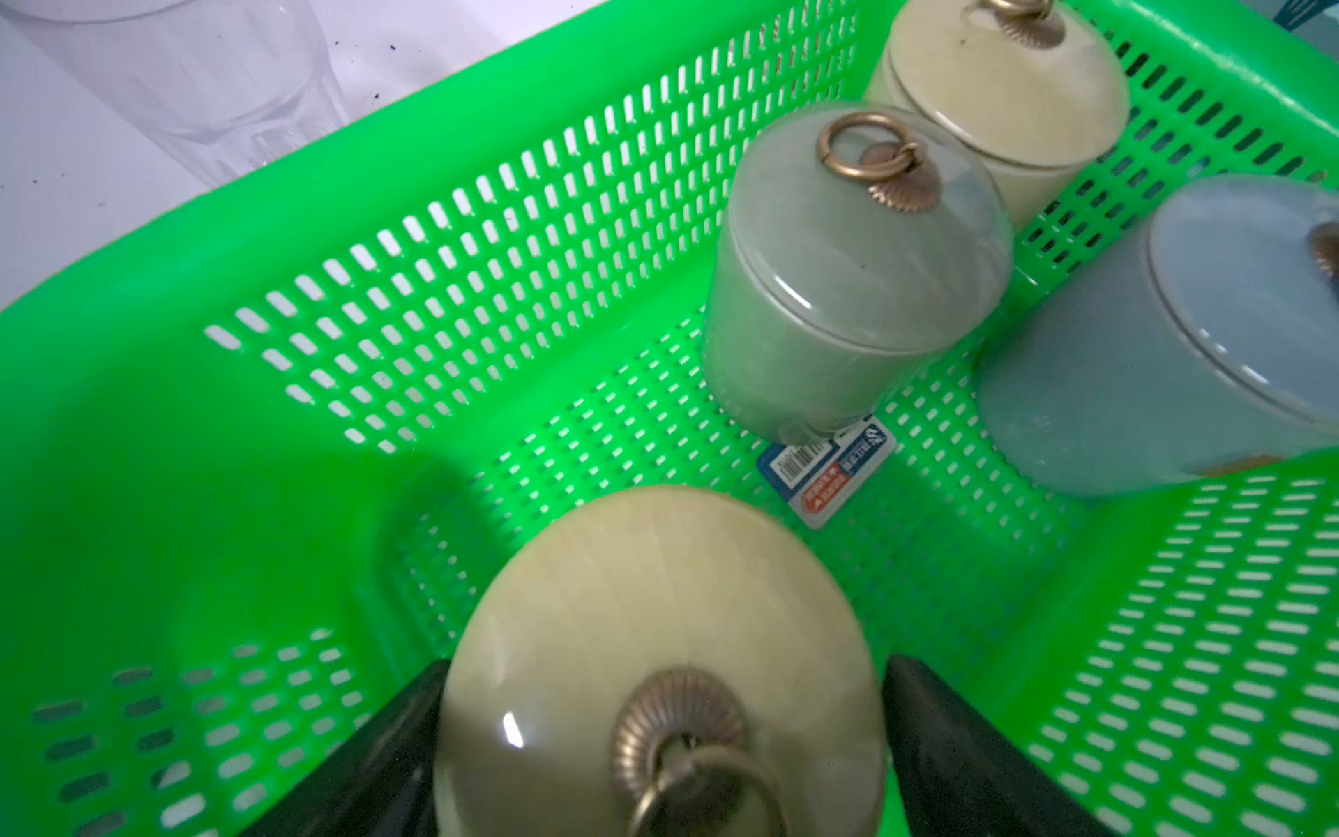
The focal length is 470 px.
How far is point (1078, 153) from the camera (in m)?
0.142
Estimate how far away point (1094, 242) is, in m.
0.207
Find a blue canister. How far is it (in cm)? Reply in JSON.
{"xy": [1169, 373], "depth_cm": 13.3}
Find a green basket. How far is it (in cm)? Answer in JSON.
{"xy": [379, 356], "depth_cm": 14.3}
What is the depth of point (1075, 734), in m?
0.142
